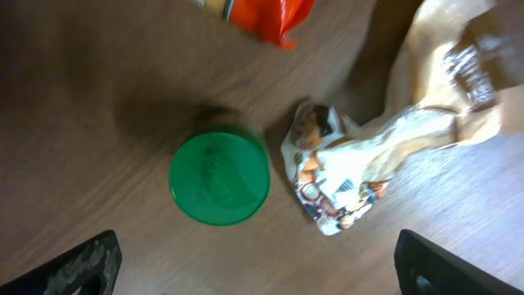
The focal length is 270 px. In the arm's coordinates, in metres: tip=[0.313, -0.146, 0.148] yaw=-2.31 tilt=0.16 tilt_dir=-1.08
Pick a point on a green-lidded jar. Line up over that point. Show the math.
Green-lidded jar: at (219, 171)
Going straight down, the gripper lands at: (253, 168)
Gap right in the picture ≈ -0.023 m
Gap up in the picture ≈ -0.002 m
Picture right, in the arm's axes = (cos(yaw), sin(yaw)) = (cos(-2.31), sin(-2.31)) = (-0.674, -0.739)
Picture up, in the arm's axes = (-sin(yaw), cos(yaw)) = (0.739, -0.674)
Move = gap right * picture right + gap up * picture up = -0.023 * (-0.674, -0.739) + (-0.002) * (0.739, -0.674) = (0.014, 0.018) m
Goal = tip + move = (0.313, -0.146) + (0.014, 0.018) = (0.327, -0.128) m
Length of the move = sqrt(0.014^2 + 0.018^2) = 0.023 m
Lined up before the move (within 0.02 m)? 0.023 >= 0.02, so no
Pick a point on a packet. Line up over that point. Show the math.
Packet: at (345, 156)
Going straight down, the gripper lands at: (253, 168)
Gap right in the picture ≈ 0.075 m
Gap up in the picture ≈ -0.008 m (measured in the arm's xy plane; from this camera angle, the point appears above the landing spot)
Picture right, in the arm's axes = (cos(yaw), sin(yaw)) = (cos(-2.31), sin(-2.31)) = (-0.674, -0.739)
Picture up, in the arm's axes = (-sin(yaw), cos(yaw)) = (0.739, -0.674)
Move = gap right * picture right + gap up * picture up = 0.075 * (-0.674, -0.739) + (-0.008) * (0.739, -0.674) = (-0.056, -0.050) m
Goal = tip + move = (0.313, -0.146) + (-0.056, -0.050) = (0.257, -0.196) m
Length of the move = sqrt((-0.056)^2 + (-0.050)^2) = 0.075 m
Lined up before the move (within 0.02 m)? 0.075 >= 0.02, so no
